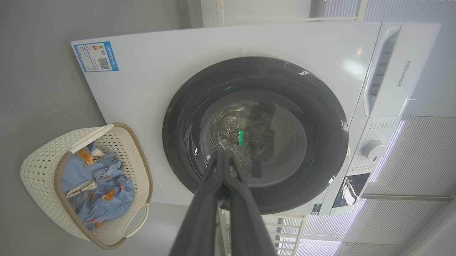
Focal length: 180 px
the dial seen at (372, 149) measured width - 5.1 cm
est. distance the dial seen at (372, 149) to the door seen at (185, 117) - 46.6 cm
viewer distance to the dial seen at (372, 149) - 42.2 cm
